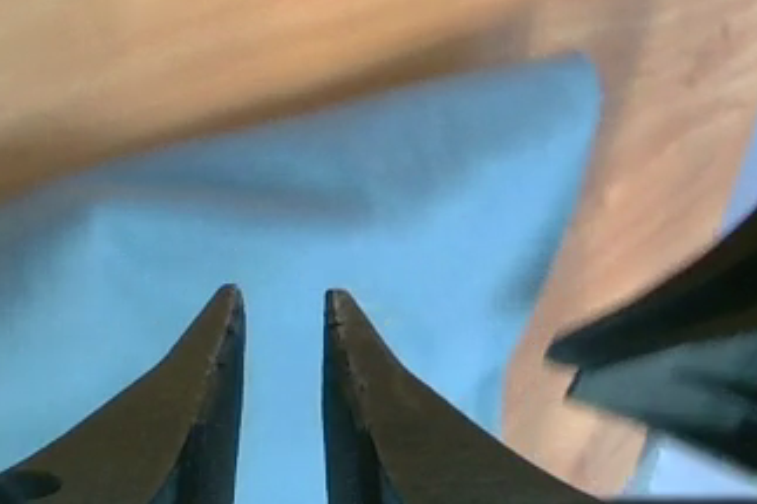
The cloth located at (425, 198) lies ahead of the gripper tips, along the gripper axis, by 8 centimeters.
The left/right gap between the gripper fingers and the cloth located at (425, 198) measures 4 centimeters right.
